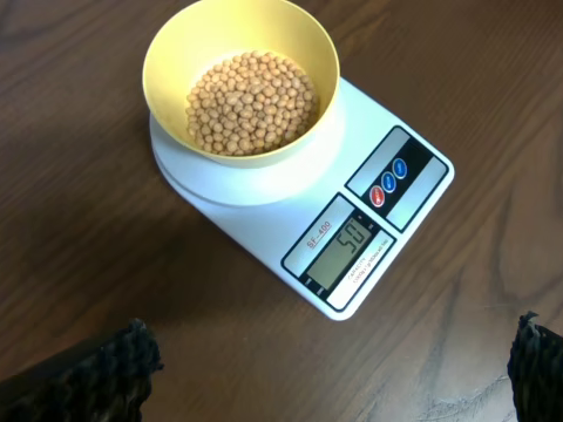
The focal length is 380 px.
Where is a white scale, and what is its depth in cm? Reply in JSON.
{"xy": [323, 211], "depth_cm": 27.5}
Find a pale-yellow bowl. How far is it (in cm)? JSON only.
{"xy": [221, 28], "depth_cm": 26.3}
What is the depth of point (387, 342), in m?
0.272
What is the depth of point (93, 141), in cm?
30.4
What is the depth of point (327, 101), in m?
0.243
